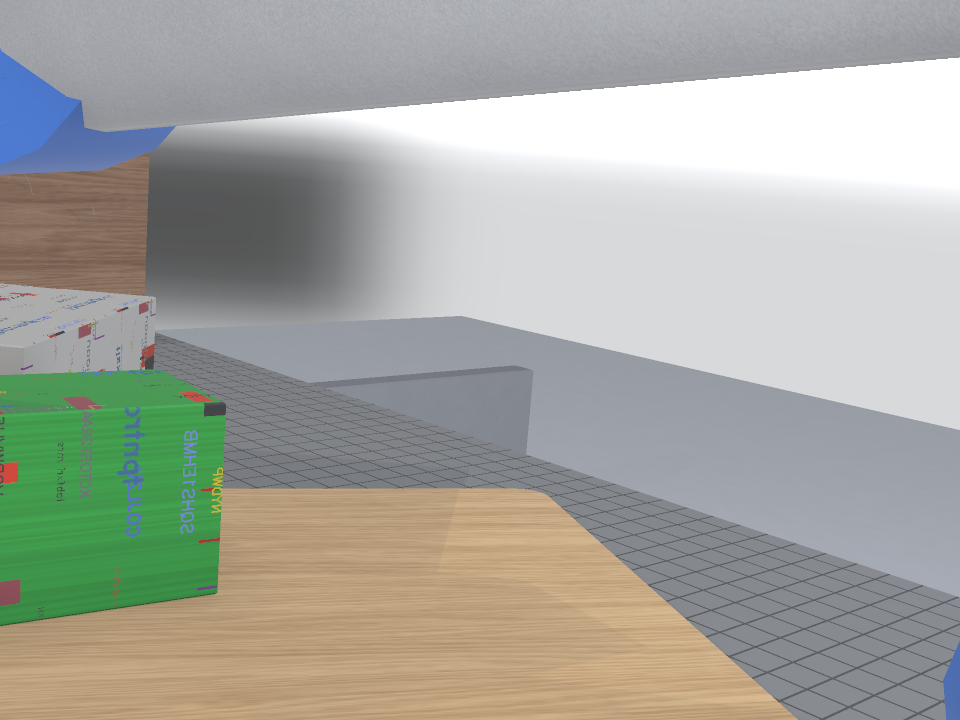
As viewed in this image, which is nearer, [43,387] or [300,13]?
[300,13]

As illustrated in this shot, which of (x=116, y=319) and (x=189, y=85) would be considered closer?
(x=189, y=85)

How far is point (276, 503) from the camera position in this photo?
623 mm

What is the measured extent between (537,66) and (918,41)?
0.207 ft

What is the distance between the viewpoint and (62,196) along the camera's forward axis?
1.063m

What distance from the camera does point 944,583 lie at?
9.626 feet

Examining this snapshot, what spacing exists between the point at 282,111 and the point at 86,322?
35.9cm

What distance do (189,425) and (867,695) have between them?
269 mm

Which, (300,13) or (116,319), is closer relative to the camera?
(300,13)

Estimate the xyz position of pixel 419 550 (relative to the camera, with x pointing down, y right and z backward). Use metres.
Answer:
(0.086, -0.027, -0.570)

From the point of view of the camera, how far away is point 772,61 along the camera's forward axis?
192mm

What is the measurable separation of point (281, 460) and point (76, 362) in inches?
6.29

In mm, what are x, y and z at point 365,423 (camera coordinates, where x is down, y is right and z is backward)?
(41, -74, -816)

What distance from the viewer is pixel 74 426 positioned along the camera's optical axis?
0.451 meters

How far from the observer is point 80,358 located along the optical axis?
58.3 cm

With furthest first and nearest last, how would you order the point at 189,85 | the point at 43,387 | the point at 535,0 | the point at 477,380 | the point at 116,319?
the point at 477,380 > the point at 116,319 > the point at 43,387 > the point at 189,85 > the point at 535,0

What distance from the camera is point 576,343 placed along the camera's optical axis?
614.2 centimetres

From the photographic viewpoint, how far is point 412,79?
0.229 metres

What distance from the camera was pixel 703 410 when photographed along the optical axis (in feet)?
15.561

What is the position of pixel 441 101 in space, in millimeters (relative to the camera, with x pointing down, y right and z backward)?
(-51, -8, -245)

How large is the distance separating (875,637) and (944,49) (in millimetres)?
380

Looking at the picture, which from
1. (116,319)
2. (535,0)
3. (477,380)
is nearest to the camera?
(535,0)

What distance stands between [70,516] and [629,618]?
0.220 m
